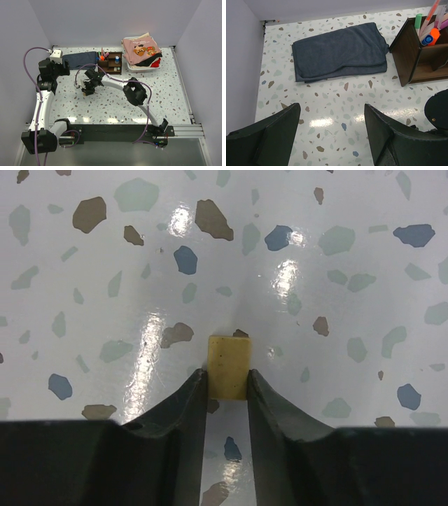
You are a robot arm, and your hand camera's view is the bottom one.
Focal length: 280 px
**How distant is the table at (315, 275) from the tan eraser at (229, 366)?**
6.8 centimeters

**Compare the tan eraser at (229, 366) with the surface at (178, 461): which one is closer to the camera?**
The surface at (178, 461)

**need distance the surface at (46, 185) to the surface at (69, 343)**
8.6 centimeters

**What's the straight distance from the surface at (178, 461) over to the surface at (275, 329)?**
10.2 centimeters

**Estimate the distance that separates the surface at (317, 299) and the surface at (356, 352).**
3.7 centimeters

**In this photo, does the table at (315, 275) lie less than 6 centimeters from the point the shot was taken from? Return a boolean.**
False

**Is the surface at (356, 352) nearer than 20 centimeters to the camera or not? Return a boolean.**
True

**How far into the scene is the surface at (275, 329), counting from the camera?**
15.1 centimeters

